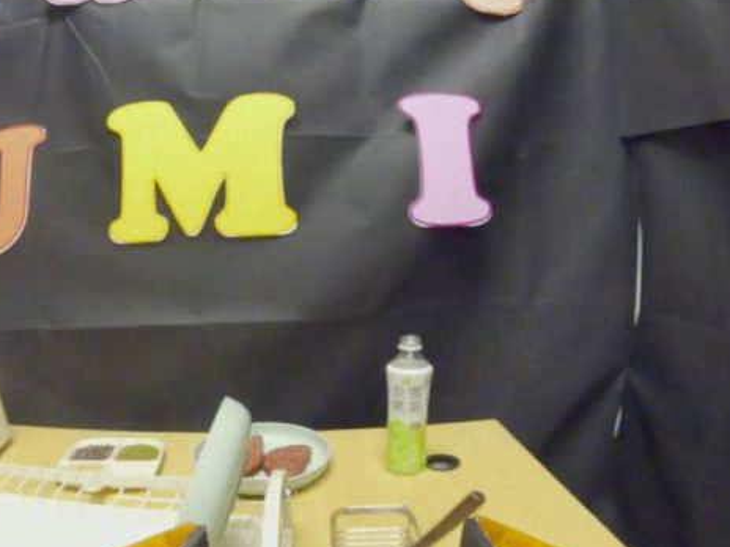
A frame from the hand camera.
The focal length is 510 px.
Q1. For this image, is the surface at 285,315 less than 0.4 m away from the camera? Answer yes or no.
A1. No

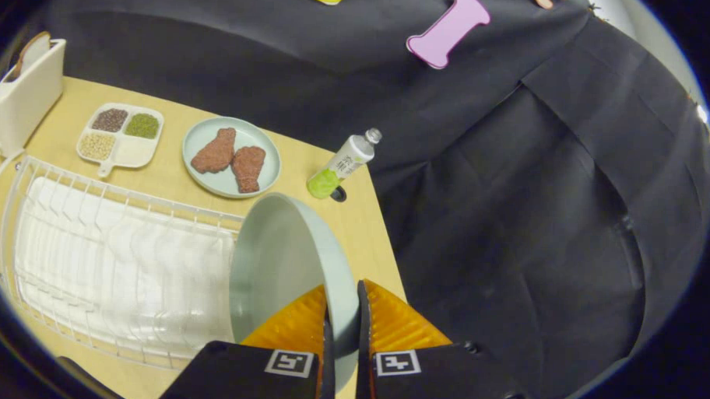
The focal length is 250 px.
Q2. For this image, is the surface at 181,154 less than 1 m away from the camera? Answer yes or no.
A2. Yes

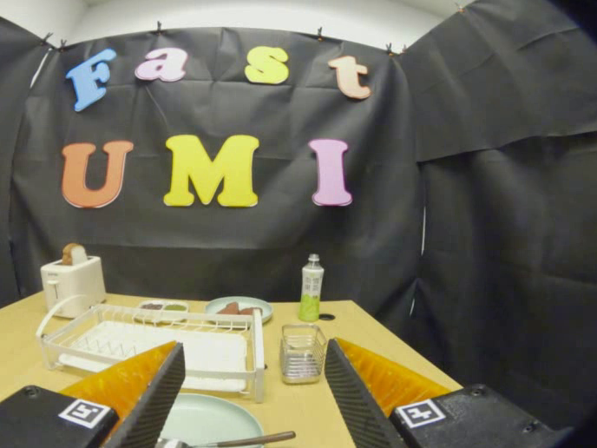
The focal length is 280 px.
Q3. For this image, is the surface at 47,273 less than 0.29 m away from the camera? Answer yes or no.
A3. No

